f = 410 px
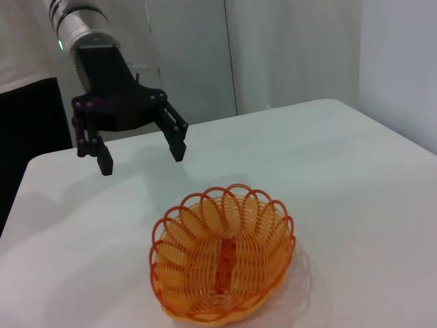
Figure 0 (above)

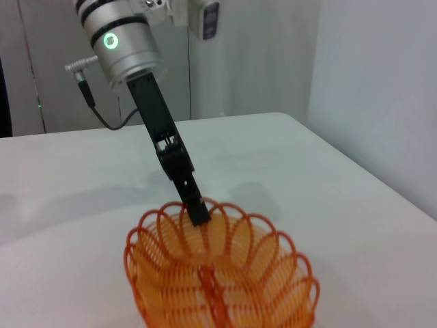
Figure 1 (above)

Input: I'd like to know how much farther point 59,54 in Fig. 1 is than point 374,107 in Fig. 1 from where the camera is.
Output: about 1.159 m
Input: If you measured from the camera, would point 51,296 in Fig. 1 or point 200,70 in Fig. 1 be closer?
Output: point 51,296 in Fig. 1
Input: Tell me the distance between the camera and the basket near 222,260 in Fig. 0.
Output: about 0.454 m
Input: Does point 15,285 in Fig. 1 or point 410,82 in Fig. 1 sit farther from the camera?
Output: point 410,82 in Fig. 1
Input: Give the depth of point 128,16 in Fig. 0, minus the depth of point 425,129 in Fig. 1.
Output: 1.354 m
